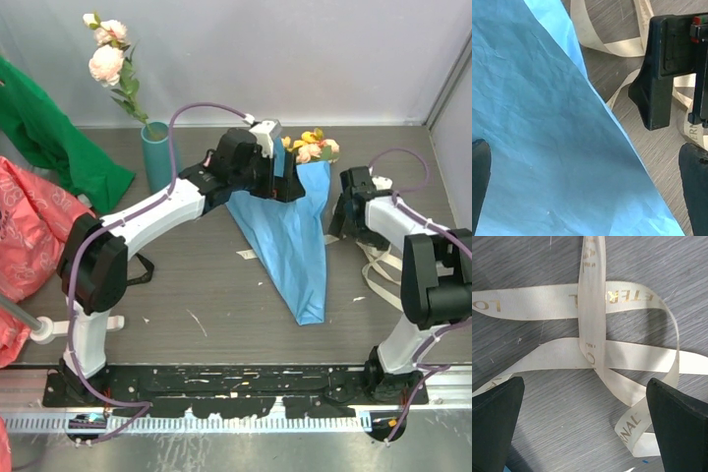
| depth order the point at (x=628, y=65) vs the point at (x=670, y=40) - farther | the point at (x=628, y=65) |
| Distance (the point at (x=703, y=230), the point at (x=691, y=130)) | 30.4 cm |
| the point at (x=682, y=116)-the point at (x=682, y=19) closer to camera | the point at (x=682, y=19) |
| depth of the point at (x=691, y=130) | 40.8 cm |
| the point at (x=703, y=230) z-depth | 11.8 cm |
